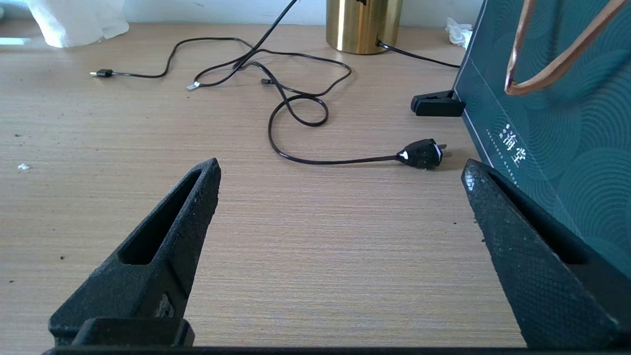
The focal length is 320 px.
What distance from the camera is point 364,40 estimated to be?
49.7 cm

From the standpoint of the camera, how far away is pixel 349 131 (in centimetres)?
36.9

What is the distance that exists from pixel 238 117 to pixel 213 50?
19.7 cm

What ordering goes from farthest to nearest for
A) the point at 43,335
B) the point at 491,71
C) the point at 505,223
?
the point at 491,71 → the point at 43,335 → the point at 505,223

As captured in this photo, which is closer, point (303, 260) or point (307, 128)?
point (303, 260)

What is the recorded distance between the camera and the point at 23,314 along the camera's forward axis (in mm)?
229

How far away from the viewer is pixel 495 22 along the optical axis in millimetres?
326

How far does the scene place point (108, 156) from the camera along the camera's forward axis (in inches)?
13.51

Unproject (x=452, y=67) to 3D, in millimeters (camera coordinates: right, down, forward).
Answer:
(204, -164, 472)

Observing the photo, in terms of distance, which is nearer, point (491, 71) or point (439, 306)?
point (439, 306)

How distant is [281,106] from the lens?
0.404 m

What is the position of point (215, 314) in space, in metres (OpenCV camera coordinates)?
(-0.072, 0.098, 0.228)

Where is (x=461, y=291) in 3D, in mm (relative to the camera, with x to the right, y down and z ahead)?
(111, 86, 238)

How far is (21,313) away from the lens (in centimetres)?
23.0

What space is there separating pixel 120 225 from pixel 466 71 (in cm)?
41.1

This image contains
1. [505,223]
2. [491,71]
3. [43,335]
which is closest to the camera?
[505,223]

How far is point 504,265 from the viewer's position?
0.301 feet

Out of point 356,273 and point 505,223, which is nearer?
point 505,223

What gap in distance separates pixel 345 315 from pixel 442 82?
0.353m

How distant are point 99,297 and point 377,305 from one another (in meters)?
0.202

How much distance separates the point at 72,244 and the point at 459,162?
1.217ft

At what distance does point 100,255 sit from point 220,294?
11.1 cm

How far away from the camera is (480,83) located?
0.349m
